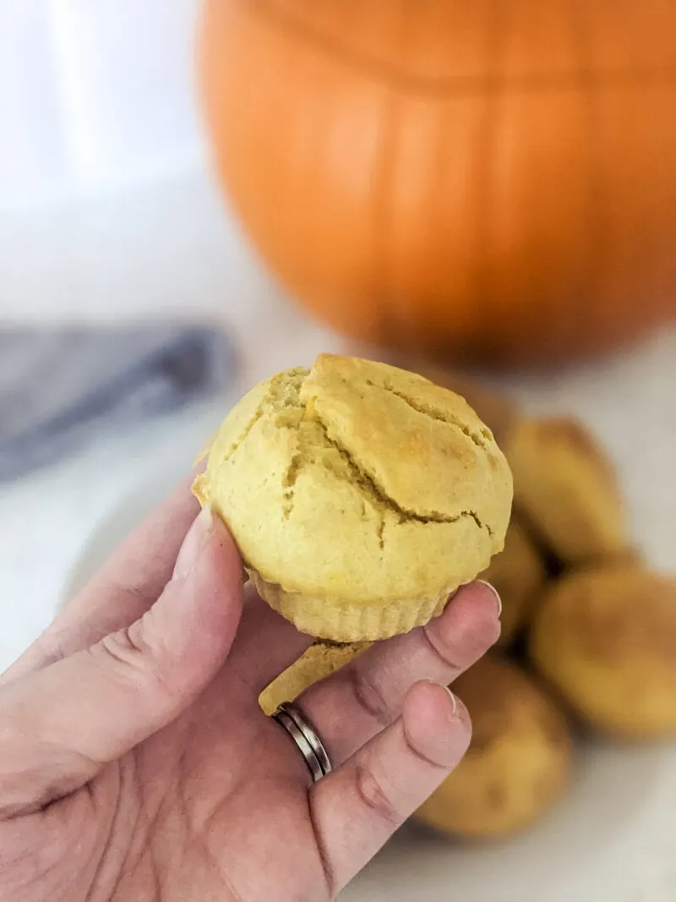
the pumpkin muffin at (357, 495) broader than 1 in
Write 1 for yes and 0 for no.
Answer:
1
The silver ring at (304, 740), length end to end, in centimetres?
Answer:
That's around 2.0 cm.
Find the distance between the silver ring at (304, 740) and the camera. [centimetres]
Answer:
About 29.1 cm.
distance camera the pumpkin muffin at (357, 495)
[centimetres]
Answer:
23.7 cm.
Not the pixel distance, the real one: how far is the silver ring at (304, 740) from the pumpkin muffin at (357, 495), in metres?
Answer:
That's roughly 0.082 m.
